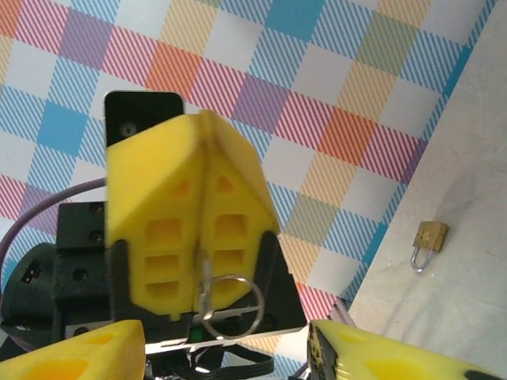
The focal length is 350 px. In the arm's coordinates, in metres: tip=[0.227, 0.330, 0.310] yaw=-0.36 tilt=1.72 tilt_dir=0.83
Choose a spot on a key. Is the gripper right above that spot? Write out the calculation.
Key: pixel (204, 275)
Going straight down, the gripper lands: right of the picture
Offset right in the picture ≈ 0.011 m (measured in the arm's xy plane; from this camera angle, the point appears left of the landing spot)
Offset up in the picture ≈ 0.011 m
Picture right, in the arm's axes = (cos(yaw), sin(yaw)) = (cos(-0.36), sin(-0.36)) = (0.936, -0.352)
Picture up, in the arm's axes = (-sin(yaw), cos(yaw)) = (0.352, 0.936)
Move = offset right * picture right + offset up * picture up = 0.011 * (0.936, -0.352) + 0.011 * (0.352, 0.936) = (0.014, 0.006) m
Goal = tip + move = (0.227, 0.330) + (0.014, 0.006) = (0.241, 0.336) m
Distance to move = sqrt(0.014^2 + 0.006^2) = 0.015 m
Lined up (within 0.02 m)? 0.015 < 0.02, so yes
